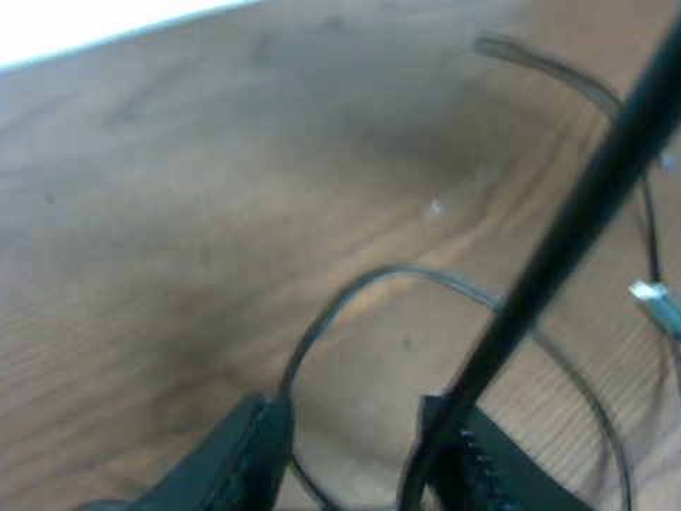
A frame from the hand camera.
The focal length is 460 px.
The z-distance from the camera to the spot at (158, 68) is 39.6 cm.
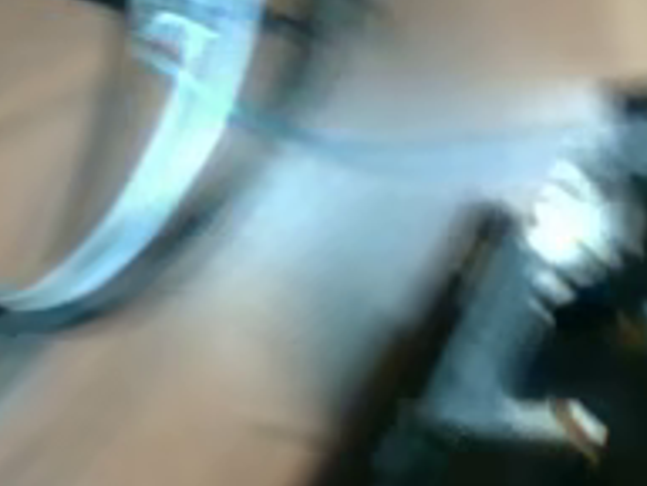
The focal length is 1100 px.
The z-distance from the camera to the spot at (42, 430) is 32.0 cm.
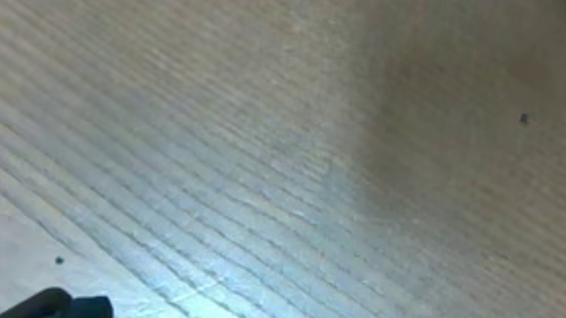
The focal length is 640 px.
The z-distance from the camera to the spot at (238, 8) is 25.2 cm.
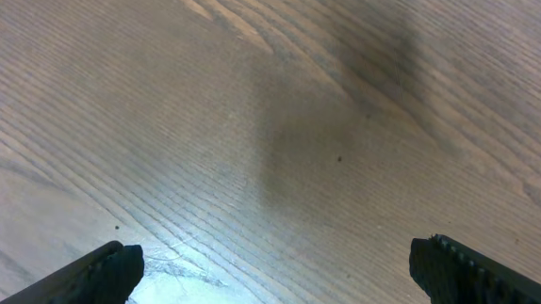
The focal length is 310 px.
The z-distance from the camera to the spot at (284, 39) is 26.0 cm.
